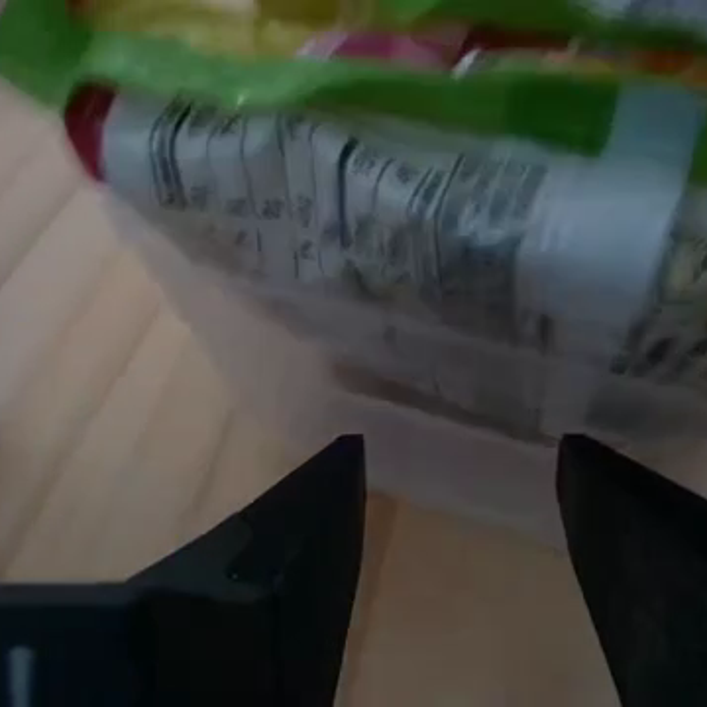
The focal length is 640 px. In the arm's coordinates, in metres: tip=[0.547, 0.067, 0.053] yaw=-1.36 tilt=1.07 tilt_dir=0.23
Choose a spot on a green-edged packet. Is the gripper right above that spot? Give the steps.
Green-edged packet: pixel (431, 217)
Where the gripper would land: (473, 471)
Error right in the image: about -0.008 m
Error up in the image: about 0.003 m
Image right, in the arm's axes = (cos(yaw), sin(yaw)) = (cos(-1.36), sin(-1.36)) = (0.209, -0.978)
Image up, in the arm's axes = (-sin(yaw), cos(yaw)) = (0.978, 0.209)
Move = error right * image right + error up * image up = -0.008 * (0.209, -0.978) + 0.003 * (0.978, 0.209) = (0.001, 0.008) m
New position = tip + move = (0.547, 0.067) + (0.001, 0.008) = (0.548, 0.075) m
Length of the move = sqrt(0.001^2 + 0.008^2) = 0.008 m
Lined up (within 0.02 m)? 0.008 < 0.02, so yes
